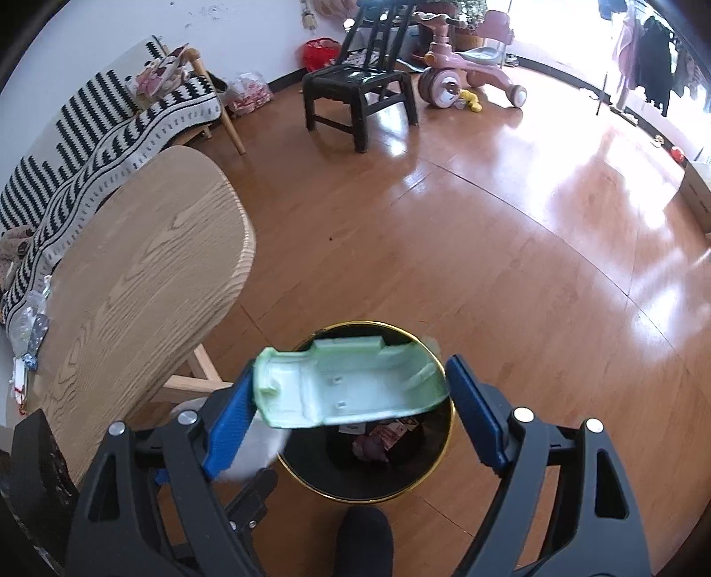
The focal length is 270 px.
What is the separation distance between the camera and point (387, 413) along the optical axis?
0.10 metres

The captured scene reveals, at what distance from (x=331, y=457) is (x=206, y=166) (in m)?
0.55

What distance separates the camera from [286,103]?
1.46 metres

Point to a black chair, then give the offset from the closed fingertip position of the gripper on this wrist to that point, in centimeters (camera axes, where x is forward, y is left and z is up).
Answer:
(360, 93), offset (68.3, -1.3, 76.3)

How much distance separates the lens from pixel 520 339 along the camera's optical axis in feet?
1.90

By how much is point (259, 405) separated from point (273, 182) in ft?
3.50

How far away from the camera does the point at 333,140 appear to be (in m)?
1.09

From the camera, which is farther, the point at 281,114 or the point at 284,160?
the point at 281,114

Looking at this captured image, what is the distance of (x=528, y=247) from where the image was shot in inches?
27.39

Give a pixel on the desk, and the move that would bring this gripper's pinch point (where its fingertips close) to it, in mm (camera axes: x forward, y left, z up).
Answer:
[133,289], offset (103, 253, 39)

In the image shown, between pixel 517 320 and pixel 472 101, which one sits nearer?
pixel 517 320

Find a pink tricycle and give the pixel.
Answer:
[442, 61]

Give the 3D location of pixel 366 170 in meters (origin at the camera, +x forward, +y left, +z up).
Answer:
(0.940, -0.036, 0.446)

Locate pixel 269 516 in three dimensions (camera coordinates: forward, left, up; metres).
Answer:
(0.456, 0.208, -0.535)

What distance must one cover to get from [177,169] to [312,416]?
452 millimetres

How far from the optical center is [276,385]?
98mm

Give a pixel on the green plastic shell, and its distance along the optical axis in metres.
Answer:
[347,382], 0.105 metres

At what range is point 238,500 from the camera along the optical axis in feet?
0.35

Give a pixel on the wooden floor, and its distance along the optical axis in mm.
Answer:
(511, 249), 701 mm

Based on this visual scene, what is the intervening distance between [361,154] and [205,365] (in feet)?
3.08

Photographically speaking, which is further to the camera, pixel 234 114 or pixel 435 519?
pixel 234 114

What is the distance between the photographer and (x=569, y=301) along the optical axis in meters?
0.60
